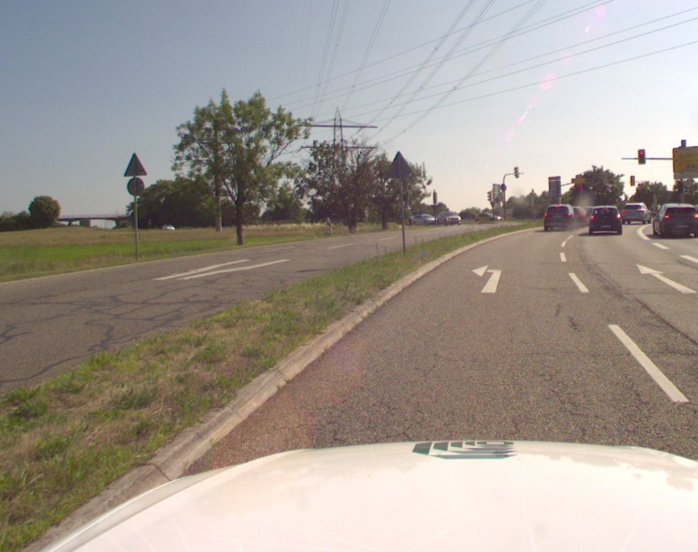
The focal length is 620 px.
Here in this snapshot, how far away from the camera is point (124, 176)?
20929 millimetres

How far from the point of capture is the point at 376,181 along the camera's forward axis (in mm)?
47150

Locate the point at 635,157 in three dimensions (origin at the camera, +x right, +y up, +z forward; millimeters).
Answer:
(26125, 10505, 52008)

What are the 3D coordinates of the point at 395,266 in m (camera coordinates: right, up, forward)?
(1.09, 0.22, 13.51)

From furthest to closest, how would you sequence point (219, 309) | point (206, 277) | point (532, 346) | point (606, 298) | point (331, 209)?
point (331, 209) → point (206, 277) → point (219, 309) → point (606, 298) → point (532, 346)

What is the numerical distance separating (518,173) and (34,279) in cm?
6361

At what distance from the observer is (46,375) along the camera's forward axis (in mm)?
6476

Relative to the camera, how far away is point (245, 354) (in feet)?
20.1

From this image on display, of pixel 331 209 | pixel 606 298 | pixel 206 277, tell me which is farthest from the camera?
pixel 331 209

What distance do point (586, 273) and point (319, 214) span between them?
2906 cm

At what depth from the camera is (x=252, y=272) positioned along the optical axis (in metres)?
15.7

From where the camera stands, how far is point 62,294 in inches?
493

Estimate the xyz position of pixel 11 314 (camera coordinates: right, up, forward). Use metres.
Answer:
(-4.91, -0.50, 10.38)

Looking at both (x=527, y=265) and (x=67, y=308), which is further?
(x=527, y=265)

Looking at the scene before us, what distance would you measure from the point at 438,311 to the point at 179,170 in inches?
949

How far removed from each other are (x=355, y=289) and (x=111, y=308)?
3925mm

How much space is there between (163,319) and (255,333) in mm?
2872

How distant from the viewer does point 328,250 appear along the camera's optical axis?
2271 centimetres

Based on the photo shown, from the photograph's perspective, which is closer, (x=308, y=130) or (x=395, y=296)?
(x=395, y=296)

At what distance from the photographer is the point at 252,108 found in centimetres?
2838

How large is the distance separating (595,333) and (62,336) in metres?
6.46

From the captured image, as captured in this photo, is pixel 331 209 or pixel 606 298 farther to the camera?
pixel 331 209

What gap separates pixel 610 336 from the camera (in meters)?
6.71
